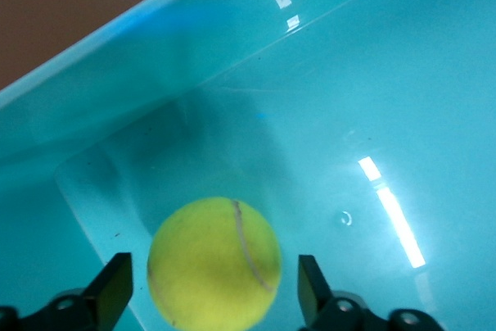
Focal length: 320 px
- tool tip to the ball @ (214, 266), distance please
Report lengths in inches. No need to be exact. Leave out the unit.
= 1
